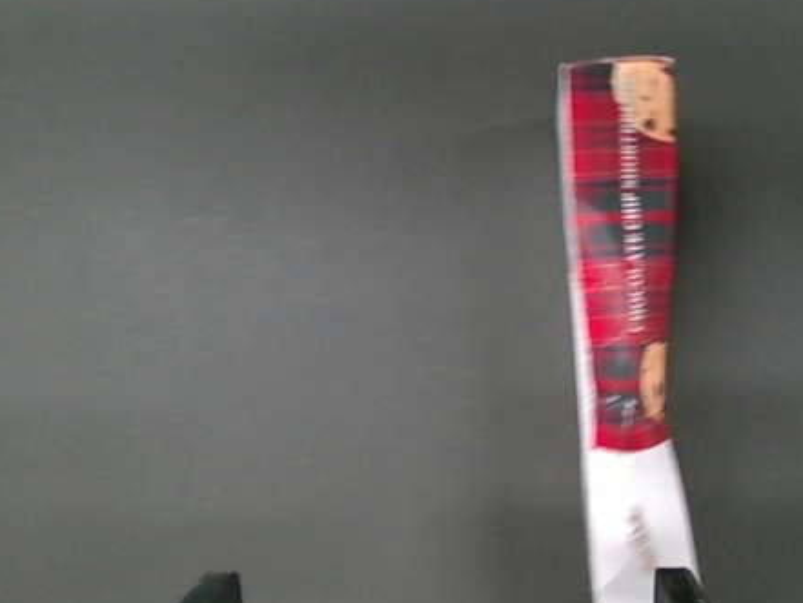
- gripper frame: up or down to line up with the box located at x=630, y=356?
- up
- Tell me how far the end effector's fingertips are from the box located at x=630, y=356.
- 13.5cm
